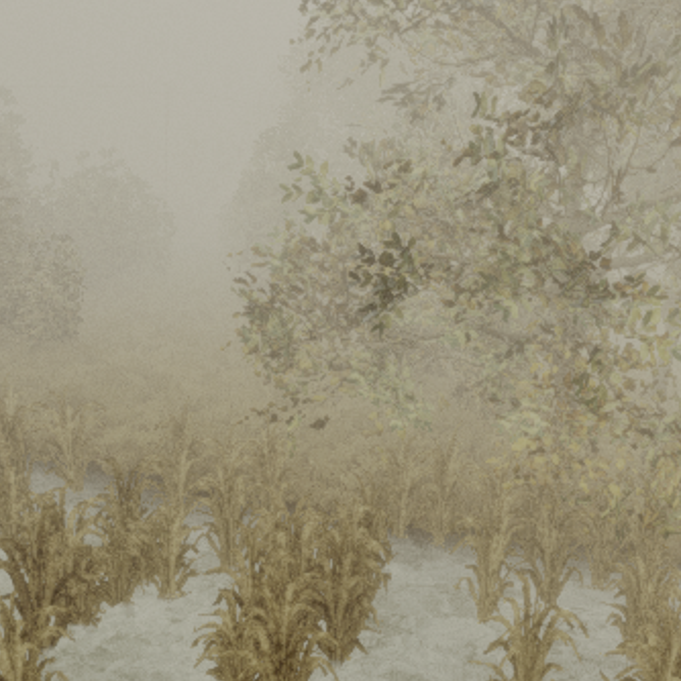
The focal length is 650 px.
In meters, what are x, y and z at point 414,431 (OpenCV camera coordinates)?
(1.56, 1.81, 12.89)

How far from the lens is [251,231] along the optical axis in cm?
2695

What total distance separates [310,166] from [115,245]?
23.3 meters

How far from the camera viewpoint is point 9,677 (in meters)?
6.58

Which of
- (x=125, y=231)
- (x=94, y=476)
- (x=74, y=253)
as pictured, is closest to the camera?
(x=94, y=476)

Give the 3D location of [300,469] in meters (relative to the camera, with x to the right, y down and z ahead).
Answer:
(-0.57, 2.18, 11.23)

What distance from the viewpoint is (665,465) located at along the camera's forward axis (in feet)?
23.0

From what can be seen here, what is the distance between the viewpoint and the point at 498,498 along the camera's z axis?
8.81 metres

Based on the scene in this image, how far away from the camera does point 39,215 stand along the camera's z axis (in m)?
26.8

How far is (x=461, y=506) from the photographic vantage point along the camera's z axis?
9720 mm

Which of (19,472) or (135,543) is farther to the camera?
(19,472)

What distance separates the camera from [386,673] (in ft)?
24.2

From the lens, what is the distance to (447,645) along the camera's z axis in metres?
7.78

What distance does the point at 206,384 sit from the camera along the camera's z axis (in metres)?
16.3

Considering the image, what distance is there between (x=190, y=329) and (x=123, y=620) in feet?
44.8

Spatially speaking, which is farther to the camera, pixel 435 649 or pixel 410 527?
pixel 410 527

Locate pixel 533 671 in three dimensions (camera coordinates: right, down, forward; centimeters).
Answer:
(193, 327, 623)

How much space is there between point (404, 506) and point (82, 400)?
886cm

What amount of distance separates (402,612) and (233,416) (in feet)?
20.9

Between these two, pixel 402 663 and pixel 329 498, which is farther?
pixel 329 498

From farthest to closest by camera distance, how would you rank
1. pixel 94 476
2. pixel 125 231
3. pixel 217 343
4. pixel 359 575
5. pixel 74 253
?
pixel 125 231 > pixel 217 343 > pixel 74 253 > pixel 94 476 > pixel 359 575

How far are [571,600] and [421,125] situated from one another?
8.37 m

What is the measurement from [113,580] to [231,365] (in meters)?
10.2
